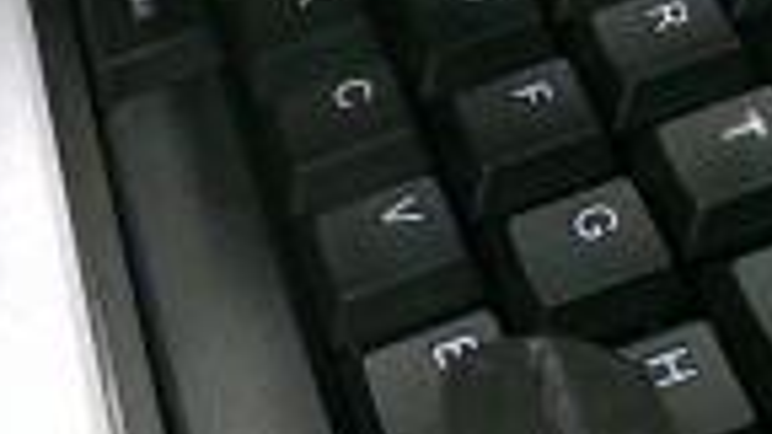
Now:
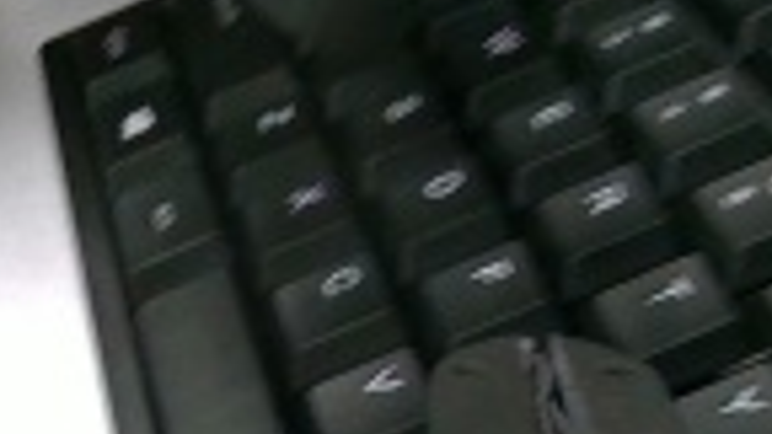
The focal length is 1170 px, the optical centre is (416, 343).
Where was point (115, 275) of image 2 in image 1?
[79, 73]
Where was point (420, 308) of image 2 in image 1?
[447, 130]
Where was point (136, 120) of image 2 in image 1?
out of view
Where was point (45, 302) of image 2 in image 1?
out of view
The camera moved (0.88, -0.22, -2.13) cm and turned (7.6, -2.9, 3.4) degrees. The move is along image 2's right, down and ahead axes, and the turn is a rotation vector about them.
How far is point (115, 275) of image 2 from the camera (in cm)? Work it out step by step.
Same point in image 1: (79, 73)
Lens distortion: small
Without the rotation = (79, 73) rotated by (-7.6, 2.9, -3.4) degrees = (138, 253)
Shift in x = 138 - 115 = 23 px
Pixels from centre = 138 - 416 = -278 px
Depth = (focal length * move right - pixels from centre * move ahead) / shift = (1170 * 0.88 - (-278) * (-2.13)) / 23 = (1029.6 - 592.14) / 23 = 437.46 / 23 = 19.0 cm
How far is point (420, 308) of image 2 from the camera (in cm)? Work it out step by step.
Same point in image 1: (447, 130)
Lens distortion: small
Without the rotation = (447, 130) rotated by (-7.6, 2.9, -3.4) degrees = (498, 284)
Shift in x = 498 - 420 = 78 px
Pixels from centre = 498 - 416 = 82 px
Depth = (focal length * move right - pixels from centre * move ahead) / shift = (1170 * 0.88 - 82 * (-2.13)) / 78 = (1029.6 - (-174.66)) / 78 = 1204.26 / 78 = 15.4 cm
